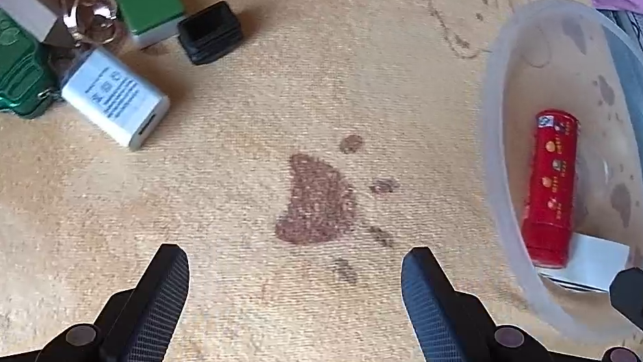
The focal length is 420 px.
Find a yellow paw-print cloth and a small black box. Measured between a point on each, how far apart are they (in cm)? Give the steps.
Yellow paw-print cloth: pixel (224, 198), depth ~ 19.4 cm
Small black box: pixel (211, 31), depth ~ 19.1 cm
Offset in the image plane ~ 7.8 cm
Depth offset = 19.4 - 19.1 = 0.3 cm
Straight-line distance = sqrt(offset in the image plane**2 + depth offset**2) = sqrt(7.8**2 + 0.3**2) = 7.8 cm
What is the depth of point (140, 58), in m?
0.20
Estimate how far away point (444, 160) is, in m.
0.22
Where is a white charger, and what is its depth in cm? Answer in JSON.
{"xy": [114, 98], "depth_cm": 17.5}
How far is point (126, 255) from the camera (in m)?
0.18
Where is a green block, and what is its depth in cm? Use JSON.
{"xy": [146, 0], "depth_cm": 19.2}
